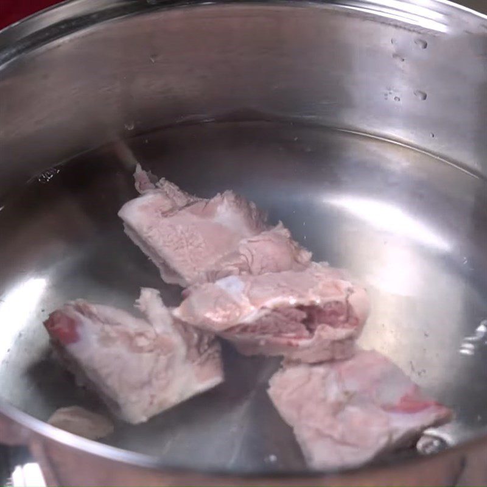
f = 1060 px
the pink meat at (282,313) camera range = 0.443 m
sensor-to-spot at (352,322) distance = 0.451 m
viewer distance to the spot at (44,87) = 0.515 m
